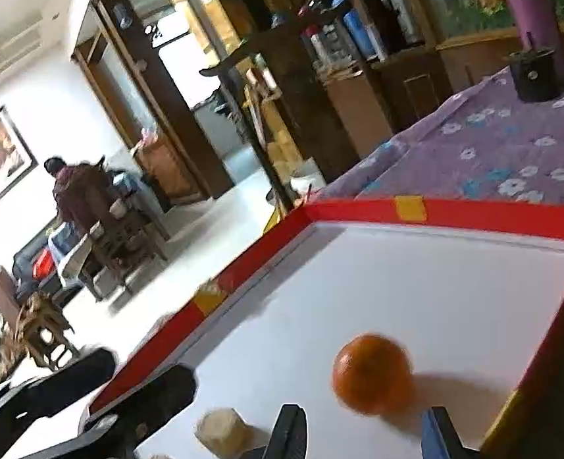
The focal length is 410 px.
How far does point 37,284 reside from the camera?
395.1 cm

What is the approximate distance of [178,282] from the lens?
2.66m

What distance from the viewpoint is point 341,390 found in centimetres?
15.7

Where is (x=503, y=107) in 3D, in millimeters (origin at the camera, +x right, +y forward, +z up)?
(264, 439, 167)

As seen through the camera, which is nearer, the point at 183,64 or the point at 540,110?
the point at 540,110

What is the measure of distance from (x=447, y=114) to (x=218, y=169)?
364.9 centimetres

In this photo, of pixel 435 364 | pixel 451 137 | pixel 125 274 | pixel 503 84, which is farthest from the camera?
pixel 125 274

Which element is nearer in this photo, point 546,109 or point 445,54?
point 546,109

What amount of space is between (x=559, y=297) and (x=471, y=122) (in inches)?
12.90

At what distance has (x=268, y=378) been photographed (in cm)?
22.6

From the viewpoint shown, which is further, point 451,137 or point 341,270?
point 451,137

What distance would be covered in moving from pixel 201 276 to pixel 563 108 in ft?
7.78

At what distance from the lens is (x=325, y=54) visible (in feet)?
5.83

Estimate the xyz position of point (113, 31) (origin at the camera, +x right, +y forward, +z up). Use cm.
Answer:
(-164.4, 328.2, 191.9)

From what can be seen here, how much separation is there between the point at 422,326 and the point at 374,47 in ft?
5.06

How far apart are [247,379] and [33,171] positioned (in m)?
5.19

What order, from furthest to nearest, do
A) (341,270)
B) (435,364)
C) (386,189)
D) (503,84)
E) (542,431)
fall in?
(503,84) → (386,189) → (341,270) → (435,364) → (542,431)

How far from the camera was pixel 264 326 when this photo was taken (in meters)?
0.28

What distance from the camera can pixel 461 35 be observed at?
4.135ft

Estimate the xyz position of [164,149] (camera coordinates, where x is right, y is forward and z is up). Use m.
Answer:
(-1.242, 4.086, 0.860)

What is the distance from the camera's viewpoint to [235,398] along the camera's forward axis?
0.739 ft

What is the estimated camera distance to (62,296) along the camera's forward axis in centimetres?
384.7

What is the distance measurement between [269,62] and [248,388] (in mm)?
1019
